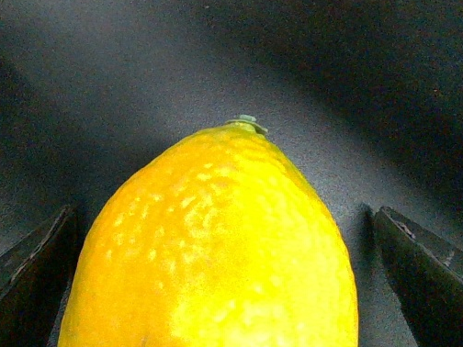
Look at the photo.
Measure how far the lemon seen at [215, 246] is from the gripper's fingertips. [mm] Tell me briefly. Close to 39 millimetres.
